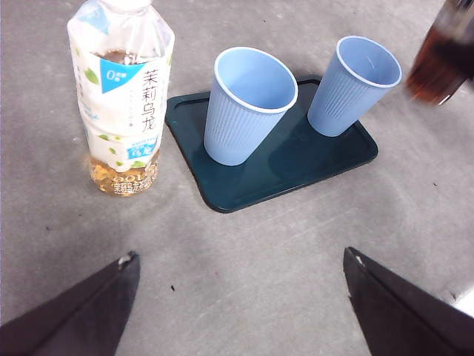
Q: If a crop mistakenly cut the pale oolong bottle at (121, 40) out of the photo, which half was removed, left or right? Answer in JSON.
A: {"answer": "left"}
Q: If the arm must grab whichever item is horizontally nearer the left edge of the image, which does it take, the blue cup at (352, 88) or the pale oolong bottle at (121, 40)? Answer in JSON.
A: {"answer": "the pale oolong bottle"}
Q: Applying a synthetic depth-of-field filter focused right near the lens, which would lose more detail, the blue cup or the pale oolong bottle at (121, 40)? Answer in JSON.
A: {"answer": "the blue cup"}
